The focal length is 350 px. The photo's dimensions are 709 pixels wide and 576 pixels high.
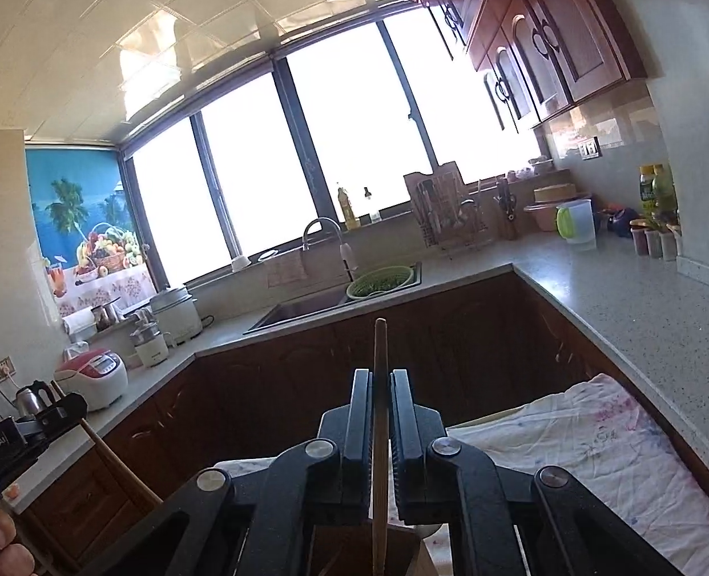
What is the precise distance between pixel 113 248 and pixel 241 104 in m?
1.24

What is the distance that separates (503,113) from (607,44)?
3.428ft

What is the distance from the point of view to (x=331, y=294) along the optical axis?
68.11 inches

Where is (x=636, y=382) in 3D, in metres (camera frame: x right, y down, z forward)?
(0.418, 0.142, 0.386)

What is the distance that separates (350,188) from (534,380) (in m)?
1.34

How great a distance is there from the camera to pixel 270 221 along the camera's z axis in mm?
2094

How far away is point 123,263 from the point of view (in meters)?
1.98

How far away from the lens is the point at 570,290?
2.444 feet

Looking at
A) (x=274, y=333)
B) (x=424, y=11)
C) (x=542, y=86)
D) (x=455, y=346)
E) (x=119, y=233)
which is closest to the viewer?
(x=542, y=86)

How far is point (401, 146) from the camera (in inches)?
72.52

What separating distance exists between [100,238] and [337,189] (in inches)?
61.25

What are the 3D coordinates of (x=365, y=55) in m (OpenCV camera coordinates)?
(0.045, -1.368, 1.742)

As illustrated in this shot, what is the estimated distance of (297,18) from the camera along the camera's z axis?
1545mm

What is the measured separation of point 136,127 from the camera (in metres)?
2.01

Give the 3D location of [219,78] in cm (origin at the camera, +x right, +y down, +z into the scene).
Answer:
(-89.7, -135.2, 187.1)

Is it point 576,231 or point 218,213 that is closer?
point 576,231

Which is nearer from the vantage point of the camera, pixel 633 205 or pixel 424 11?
pixel 633 205

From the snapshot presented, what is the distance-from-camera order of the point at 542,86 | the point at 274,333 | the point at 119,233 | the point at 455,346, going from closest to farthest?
the point at 542,86, the point at 455,346, the point at 274,333, the point at 119,233

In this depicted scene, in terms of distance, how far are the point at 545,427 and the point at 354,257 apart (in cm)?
140.3

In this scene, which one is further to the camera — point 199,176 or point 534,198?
point 199,176

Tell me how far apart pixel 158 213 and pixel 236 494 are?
103.04 inches

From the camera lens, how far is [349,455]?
0.07 metres

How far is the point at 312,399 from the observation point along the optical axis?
1.46 m
